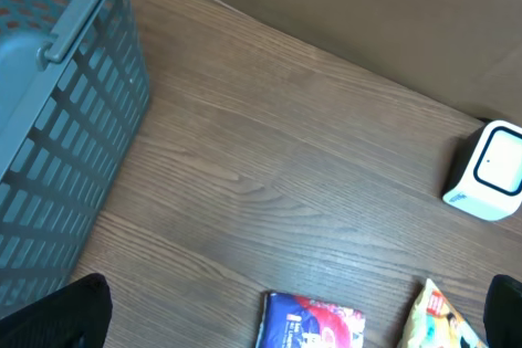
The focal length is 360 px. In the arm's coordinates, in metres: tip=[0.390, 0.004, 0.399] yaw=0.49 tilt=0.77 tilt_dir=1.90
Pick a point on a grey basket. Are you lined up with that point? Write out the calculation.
Grey basket: pixel (43, 77)
Spot straight below the gripper: (244, 281)
Offset right in the image ≈ -0.157 m
Offset up in the image ≈ 0.138 m
Image right, in the arm's axes = (cos(yaw), sin(yaw)) = (cos(0.49), sin(0.49)) = (0.882, 0.471)
Image up, in the arm's axes = (-sin(yaw), cos(yaw)) = (-0.471, 0.882)
Move = offset right × image right + offset up × image up = -0.157 × (0.882, 0.471) + 0.138 × (-0.471, 0.882) = (-0.203, 0.048) m
New position = tip + move = (0.390, 0.004) + (-0.203, 0.048) = (0.187, 0.052) m
Distance to move = √((-0.203)² + 0.048²) = 0.209 m
Lined up (within 0.02 m)? 0.209 ≥ 0.02, so no
